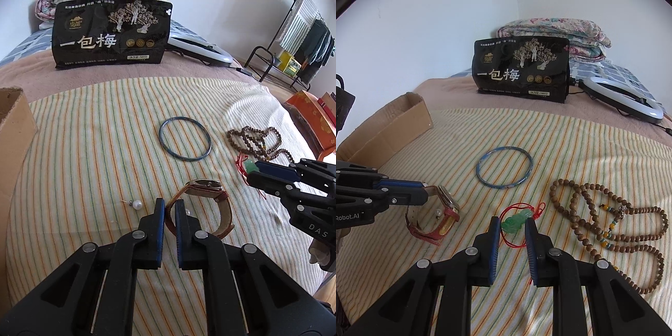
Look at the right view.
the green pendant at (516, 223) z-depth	12.4 centimeters
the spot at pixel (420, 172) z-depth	20.9 centimeters
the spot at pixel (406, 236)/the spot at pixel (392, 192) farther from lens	the spot at pixel (406, 236)
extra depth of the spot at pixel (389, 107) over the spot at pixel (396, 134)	8.6 centimeters
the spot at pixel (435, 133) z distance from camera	27.9 centimeters
